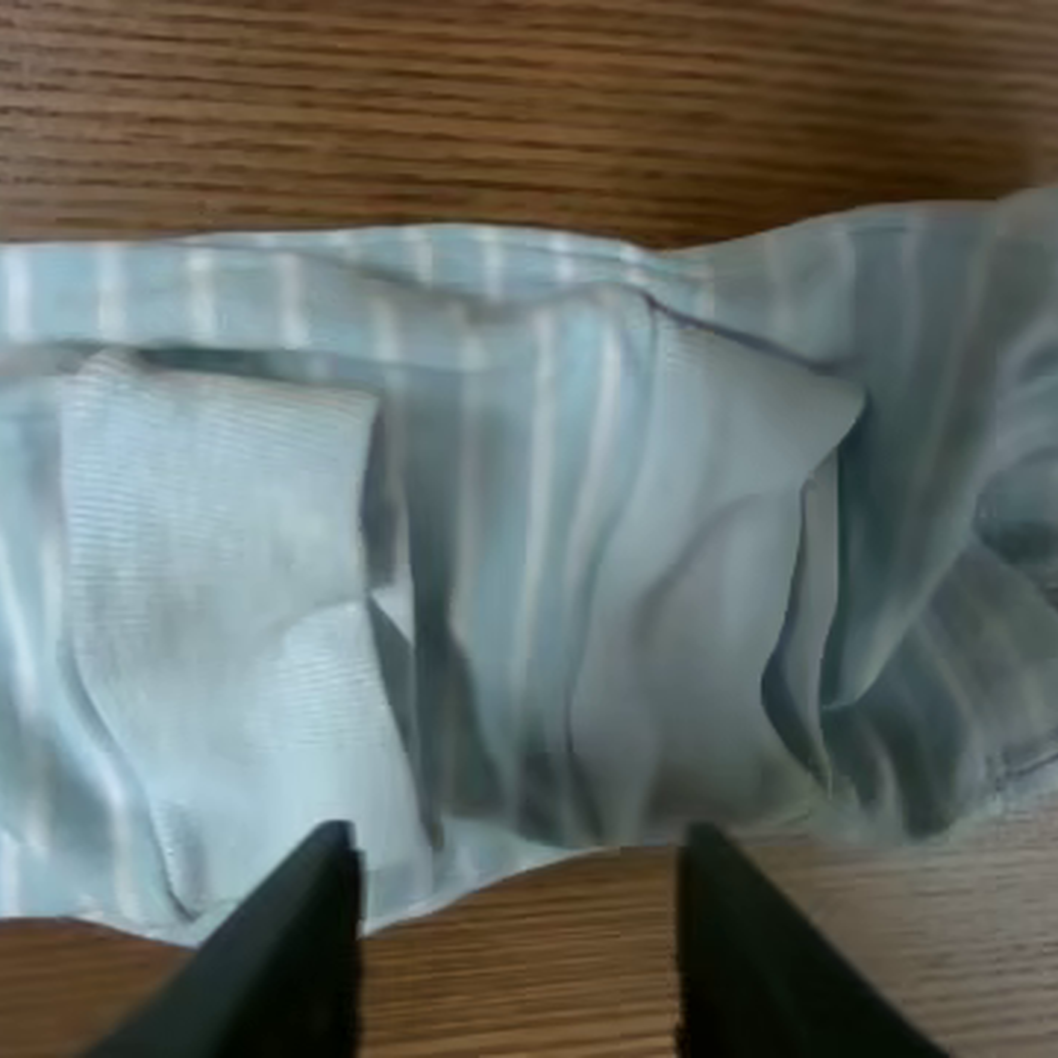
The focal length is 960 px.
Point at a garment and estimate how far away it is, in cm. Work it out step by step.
Pixel: (515, 545)
Endpoints: (432, 227), (483, 883)
Size in pixels = √((483 − 432)² + (883 − 227)²) = 658 px
Physical size ≈ 9.8 cm
Depth = focal length × physical size ÷ size in pixels = 960 × 9.8 ÷ 658 = 14.3 cm
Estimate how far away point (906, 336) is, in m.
0.130
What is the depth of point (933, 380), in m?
0.131
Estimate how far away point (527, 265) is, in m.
0.133
